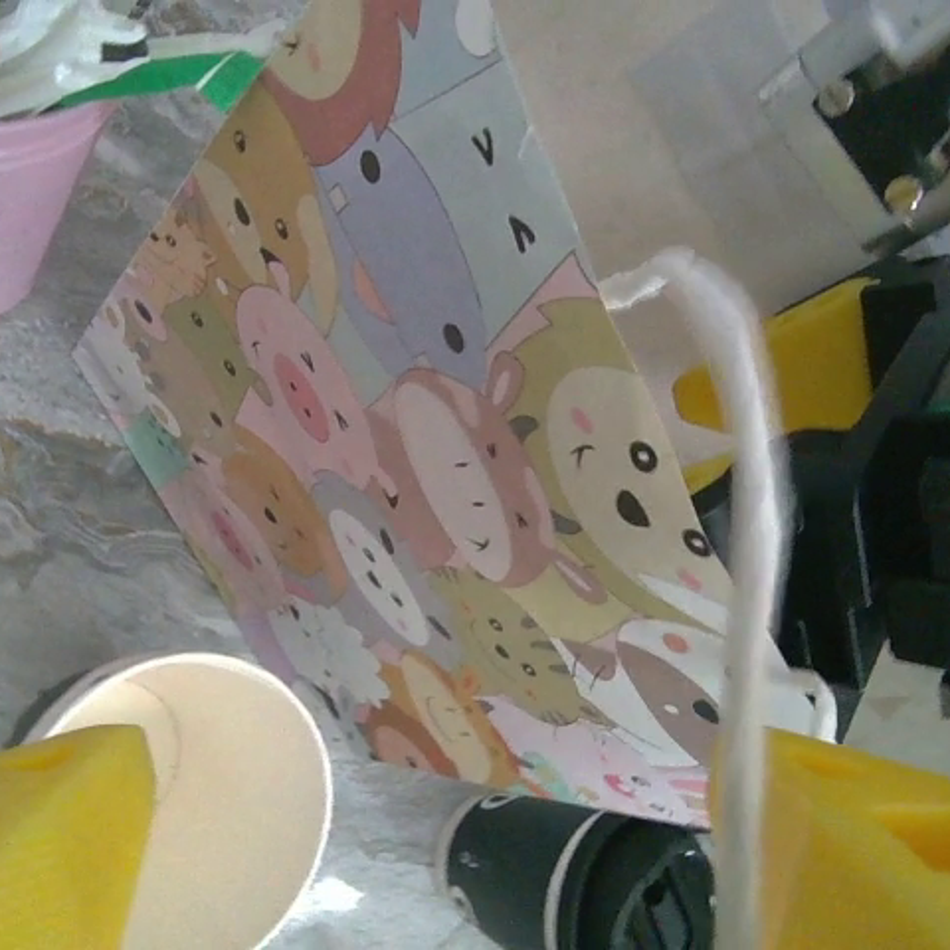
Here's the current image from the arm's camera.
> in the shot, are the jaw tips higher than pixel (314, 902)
Yes.
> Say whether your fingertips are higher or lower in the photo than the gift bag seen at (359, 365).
In the photo, the fingertips appear lower than the gift bag seen at (359, 365).
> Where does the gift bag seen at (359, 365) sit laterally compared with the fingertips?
Should be 1.7 centimeters left.
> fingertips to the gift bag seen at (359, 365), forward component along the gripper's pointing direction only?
The gift bag seen at (359, 365): 11.2 centimeters.
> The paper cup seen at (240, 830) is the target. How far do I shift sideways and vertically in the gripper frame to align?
Go 6.2 centimeters left and 14.6 centimeters down.
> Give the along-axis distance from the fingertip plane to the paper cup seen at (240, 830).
Around 11.2 centimeters forward.
